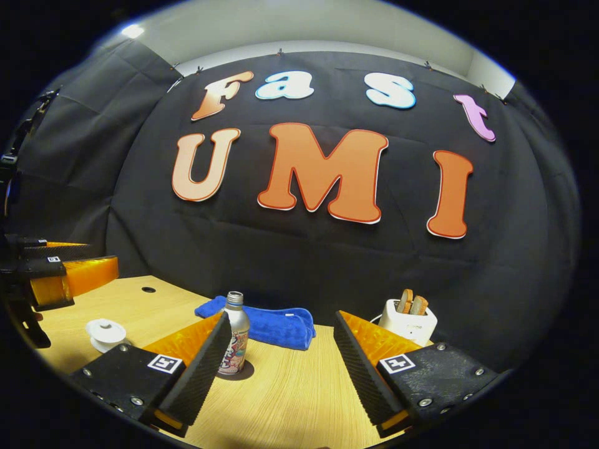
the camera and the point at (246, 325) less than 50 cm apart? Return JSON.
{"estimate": true}
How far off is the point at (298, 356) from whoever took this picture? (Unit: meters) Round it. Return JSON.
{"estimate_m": 0.36}
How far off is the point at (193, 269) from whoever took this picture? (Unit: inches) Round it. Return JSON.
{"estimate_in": 24}
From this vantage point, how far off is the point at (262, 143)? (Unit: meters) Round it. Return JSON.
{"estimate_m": 0.57}
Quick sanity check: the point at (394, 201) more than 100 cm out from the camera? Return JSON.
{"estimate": false}
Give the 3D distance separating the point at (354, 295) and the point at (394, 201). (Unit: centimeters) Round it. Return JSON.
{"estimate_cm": 31}
